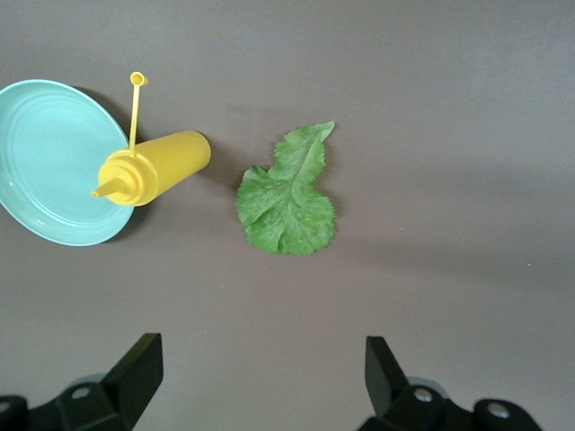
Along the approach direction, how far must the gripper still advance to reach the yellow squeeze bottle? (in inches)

4.6

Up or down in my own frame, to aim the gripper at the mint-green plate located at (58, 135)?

up

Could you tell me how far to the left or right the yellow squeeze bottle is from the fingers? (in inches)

left by 4.1

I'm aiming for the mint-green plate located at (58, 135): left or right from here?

left

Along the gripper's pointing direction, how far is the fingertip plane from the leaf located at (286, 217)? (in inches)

10.0

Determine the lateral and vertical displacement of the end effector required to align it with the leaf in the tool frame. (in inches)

right by 0.3, then up by 1.2

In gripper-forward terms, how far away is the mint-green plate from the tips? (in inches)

10.7

